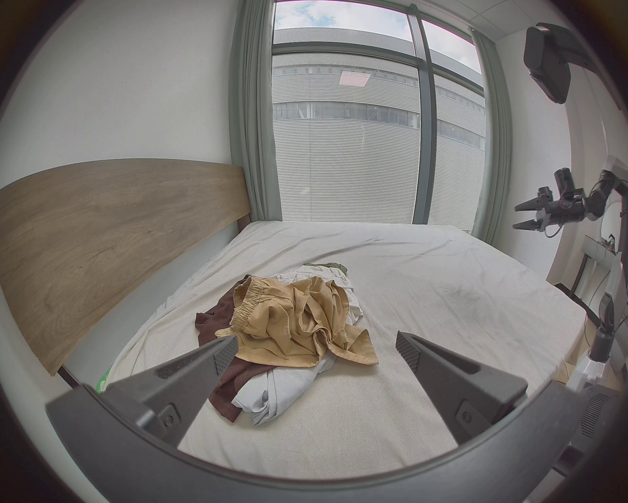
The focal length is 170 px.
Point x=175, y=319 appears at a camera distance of 15.5 inches.
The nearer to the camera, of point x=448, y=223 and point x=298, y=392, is point x=298, y=392.
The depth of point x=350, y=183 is 55.7 inches.
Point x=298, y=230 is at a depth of 46.1 inches.
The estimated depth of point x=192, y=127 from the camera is 26.0 inches.
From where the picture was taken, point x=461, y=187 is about 50.9 inches away.
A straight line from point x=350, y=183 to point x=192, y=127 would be 48.5 inches long.
